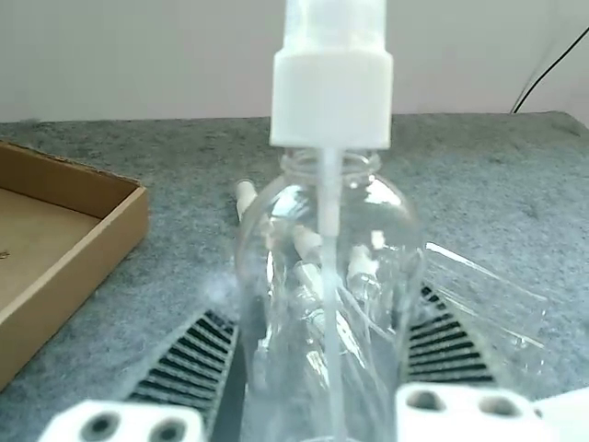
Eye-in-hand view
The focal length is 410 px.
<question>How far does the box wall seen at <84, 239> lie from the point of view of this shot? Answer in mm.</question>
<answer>232</answer>
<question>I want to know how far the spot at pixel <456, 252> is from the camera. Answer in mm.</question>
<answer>342</answer>
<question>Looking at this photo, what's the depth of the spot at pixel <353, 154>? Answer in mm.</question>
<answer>82</answer>
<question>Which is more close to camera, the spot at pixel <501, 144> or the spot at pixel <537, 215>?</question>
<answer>spot at pixel <537, 215></answer>
